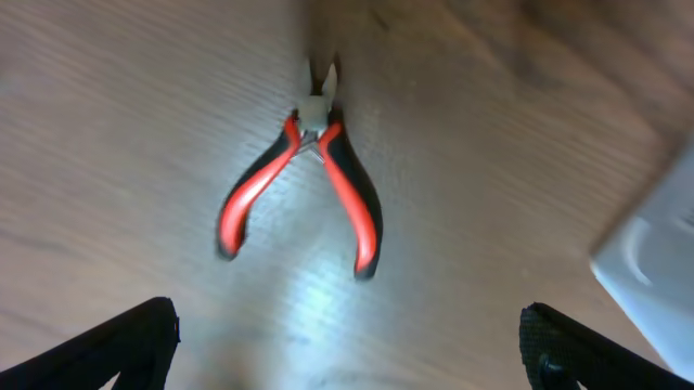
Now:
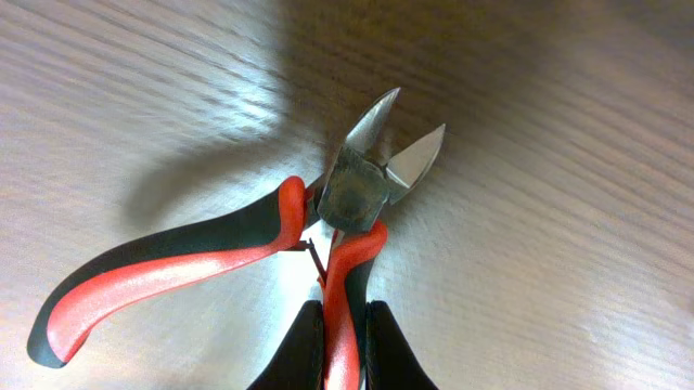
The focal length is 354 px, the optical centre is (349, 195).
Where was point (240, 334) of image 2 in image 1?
[287, 277]
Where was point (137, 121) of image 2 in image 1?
[255, 118]
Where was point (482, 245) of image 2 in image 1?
[452, 205]
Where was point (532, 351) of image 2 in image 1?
[492, 294]
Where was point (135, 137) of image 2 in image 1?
[251, 127]
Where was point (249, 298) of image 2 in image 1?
[299, 245]
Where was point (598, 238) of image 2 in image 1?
[522, 202]
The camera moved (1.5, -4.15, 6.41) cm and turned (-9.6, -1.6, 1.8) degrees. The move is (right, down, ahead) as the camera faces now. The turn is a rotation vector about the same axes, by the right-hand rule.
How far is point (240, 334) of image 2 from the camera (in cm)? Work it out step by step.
Same point in image 1: (287, 277)
Lens distortion: small
Without the rotation = (287, 277) rotated by (9.6, 1.6, -1.8) degrees = (300, 218)
Shift in y = 218 − 334 = -116 px
Pixels from centre = 218 − 195 = 23 px
Depth = (focal length × move down − pixels from centre × move ahead) / shift = (354 × (-4.15) − 23 × 6.41) / (-116) = (-1469.1 − 147.43) / (-116) = -1616.53 / (-116) = 13.9 cm
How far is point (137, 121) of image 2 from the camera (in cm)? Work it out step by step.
Same point in image 1: (255, 118)
Lens distortion: small
Without the rotation = (255, 118) rotated by (9.6, 1.6, -1.8) degrees = (258, 57)
Shift in x = 258 − 137 = 121 px
Pixels from centre = 258 − 349 = -91 px
Depth = (focal length × move right − pixels from centre × move ahead) / shift = (354 × 1.5 − (-91) × 6.41) / 121 = (531 − (-583.31)) / 121 = 1114.31 / 121 = 9.2 cm
